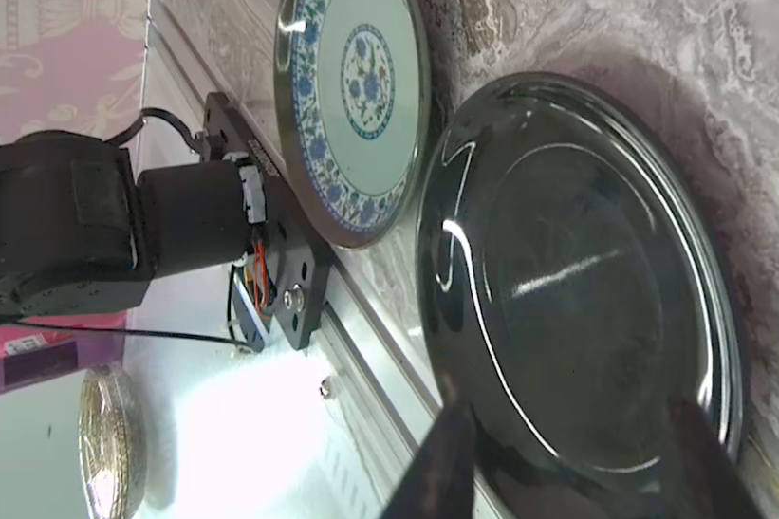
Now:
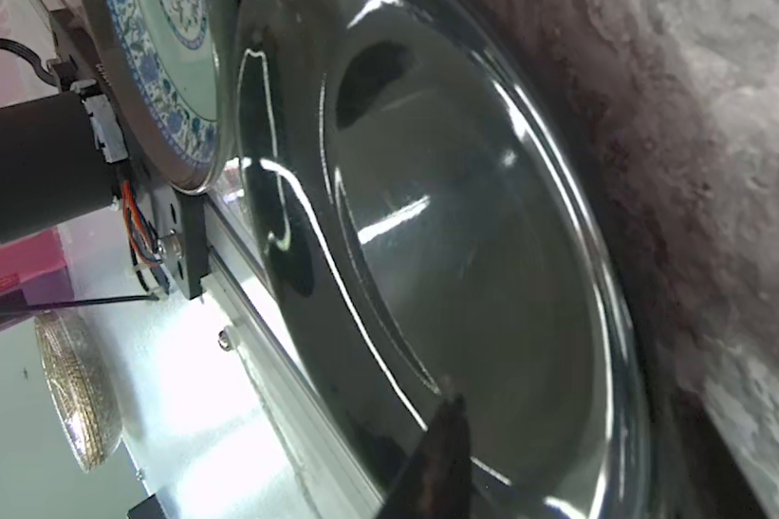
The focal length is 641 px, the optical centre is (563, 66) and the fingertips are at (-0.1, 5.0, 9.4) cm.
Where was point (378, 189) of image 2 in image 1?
[530, 257]
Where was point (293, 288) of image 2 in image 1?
[446, 324]
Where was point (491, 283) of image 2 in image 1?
[623, 322]
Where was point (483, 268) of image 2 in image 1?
[618, 311]
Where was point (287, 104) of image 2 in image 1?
[478, 185]
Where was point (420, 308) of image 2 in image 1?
[544, 348]
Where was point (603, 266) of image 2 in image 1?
[717, 306]
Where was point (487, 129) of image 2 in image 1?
[634, 216]
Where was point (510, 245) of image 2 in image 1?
[636, 297]
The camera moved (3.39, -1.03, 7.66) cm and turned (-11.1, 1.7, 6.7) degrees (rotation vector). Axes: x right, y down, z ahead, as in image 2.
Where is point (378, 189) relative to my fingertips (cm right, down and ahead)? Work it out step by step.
In image 1: (530, 257)
Lens distortion: small
Corrected for the turn = (530, 257) rotated by (11.1, -1.7, -6.7) degrees = (527, 132)
Shift in x = 527 - 378 = 149 px
Pixels from centre = 527 - 563 = -36 px
Depth = (focal length * move right - pixels from centre * move ahead) / shift = (641 * 3.39 - (-36) * 7.66) / 149 = (2172.99 - (-275.76)) / 149 = 2448.75 / 149 = 16.4 cm
Right of the camera ≈ -4.7 cm
Down from the camera ≈ 2.9 cm
Offset = (right, down, depth) - fingertips = (-4.7, 2.9, 16.4) - (-0.1, 5.0, 9.4) = (-4.6, -2.1, 7.0) cm
Between the fingers? no
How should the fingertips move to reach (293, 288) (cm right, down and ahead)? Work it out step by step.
In image 1: (446, 324)
Lens distortion: small
Corrected for the turn = (446, 324) rotated by (11.1, -1.7, -6.7) degrees = (456, 202)
Shift in x = 456 - 293 = 163 px
Pixels from centre = 456 - 563 = -107 px
Depth = (focal length * move right - pixels from centre * move ahead) / shift = (641 * 3.39 - (-107) * 7.66) / 163 = (2172.99 - (-819.62)) / 163 = 2992.61 / 163 = 18.4 cm
Right of the camera ≈ -7.7 cm
Down from the camera ≈ 6.0 cm
Offset = (right, down, depth) - fingertips = (-7.7, 6.0, 18.4) - (-0.1, 5.0, 9.4) = (-7.6, 1.0, 9.0) cm
Between the fingers? no
